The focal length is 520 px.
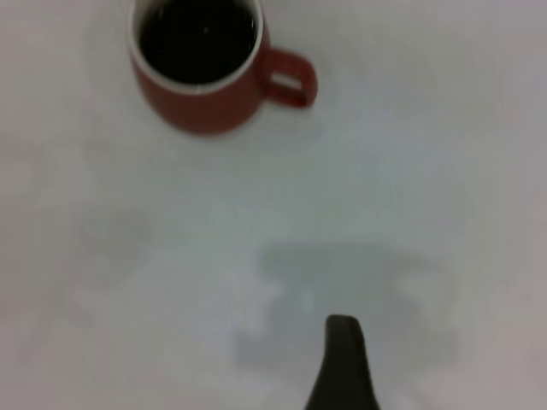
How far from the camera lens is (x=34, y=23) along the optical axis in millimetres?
399

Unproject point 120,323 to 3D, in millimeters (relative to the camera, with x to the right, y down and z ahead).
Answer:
(-106, 82, 374)

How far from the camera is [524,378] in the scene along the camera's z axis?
1.264 feet

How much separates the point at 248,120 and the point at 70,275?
0.17 metres

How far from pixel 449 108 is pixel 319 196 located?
4.88 inches

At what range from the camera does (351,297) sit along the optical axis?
0.39 meters

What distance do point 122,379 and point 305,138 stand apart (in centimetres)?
22.0

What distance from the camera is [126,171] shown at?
0.39m

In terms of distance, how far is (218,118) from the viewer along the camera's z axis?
14.08 inches

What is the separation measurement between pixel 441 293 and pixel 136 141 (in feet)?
0.83

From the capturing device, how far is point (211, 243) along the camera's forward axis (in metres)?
0.38

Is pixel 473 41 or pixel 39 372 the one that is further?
pixel 473 41

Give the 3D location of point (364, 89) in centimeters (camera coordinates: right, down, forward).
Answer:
(7.4, -9.4, 40.6)

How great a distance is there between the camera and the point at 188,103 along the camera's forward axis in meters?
0.33

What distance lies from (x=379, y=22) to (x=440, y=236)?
0.17m

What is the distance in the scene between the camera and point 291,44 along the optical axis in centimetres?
40.7

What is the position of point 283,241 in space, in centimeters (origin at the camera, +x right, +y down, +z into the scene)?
(1.1, 2.4, 38.8)

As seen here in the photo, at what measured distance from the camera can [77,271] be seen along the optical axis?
37.7 centimetres
